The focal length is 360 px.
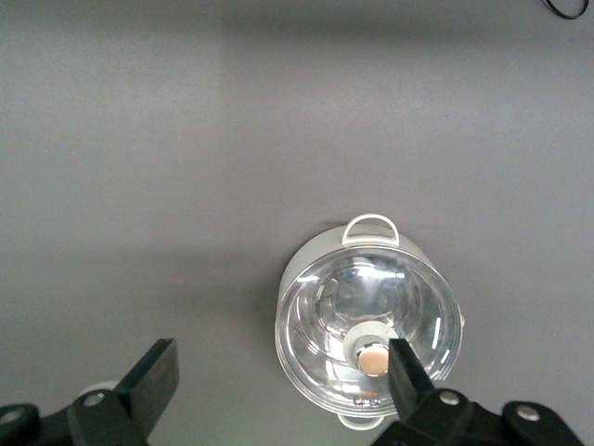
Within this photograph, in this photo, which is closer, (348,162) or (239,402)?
(348,162)

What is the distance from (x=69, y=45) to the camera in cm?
52.6

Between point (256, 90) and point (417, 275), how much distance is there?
0.350 meters

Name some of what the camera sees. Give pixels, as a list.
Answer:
- glass lid (368, 321)

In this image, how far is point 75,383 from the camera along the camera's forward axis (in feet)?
2.092

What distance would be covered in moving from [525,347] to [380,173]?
38.8 centimetres

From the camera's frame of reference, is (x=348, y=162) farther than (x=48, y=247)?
No

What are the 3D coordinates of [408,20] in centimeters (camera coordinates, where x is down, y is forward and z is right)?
(-29.1, 51.0, 15.6)

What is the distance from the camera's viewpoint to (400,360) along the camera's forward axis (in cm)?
13.0

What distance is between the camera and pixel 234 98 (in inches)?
21.09

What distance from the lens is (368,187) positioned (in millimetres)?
556

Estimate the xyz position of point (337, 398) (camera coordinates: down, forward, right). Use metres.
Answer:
(0.235, 0.483, 0.051)

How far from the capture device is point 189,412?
0.644m

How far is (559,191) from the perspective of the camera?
1.802 feet

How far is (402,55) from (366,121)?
0.106m

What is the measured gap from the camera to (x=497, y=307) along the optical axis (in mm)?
589

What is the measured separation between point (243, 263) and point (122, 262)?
201 millimetres
